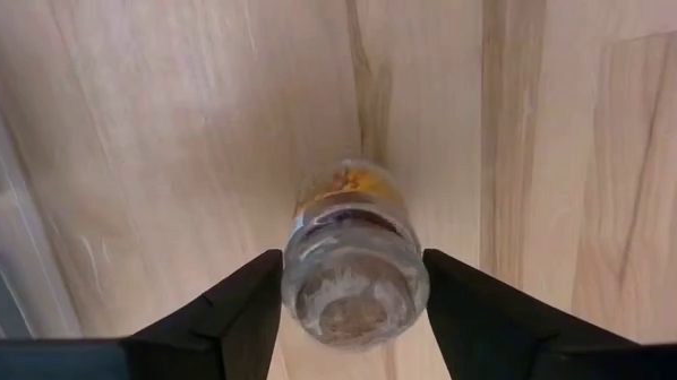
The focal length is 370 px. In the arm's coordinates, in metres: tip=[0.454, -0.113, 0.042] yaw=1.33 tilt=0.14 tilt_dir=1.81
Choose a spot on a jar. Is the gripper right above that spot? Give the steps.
Jar: at (356, 275)
Going straight down, the gripper lands at: (351, 271)
Error right in the picture ~ -0.003 m
Error up in the picture ~ 0.009 m
Picture right, in the arm's axes = (cos(yaw), sin(yaw)) = (cos(1.33), sin(1.33)) = (0.238, 0.971)
Picture up, in the arm's axes = (-sin(yaw), cos(yaw)) = (-0.971, 0.238)
Move = error right * picture right + error up * picture up = -0.003 * (0.238, 0.971) + 0.009 * (-0.971, 0.238) = (-0.009, -0.001) m
Target = tip + move = (0.454, -0.113) + (-0.009, -0.001) = (0.445, -0.114) m
Distance to move = sqrt((-0.009)**2 + (-0.001)**2) = 0.009 m
Lined up (within 0.02 m)? 0.009 < 0.02, so yes
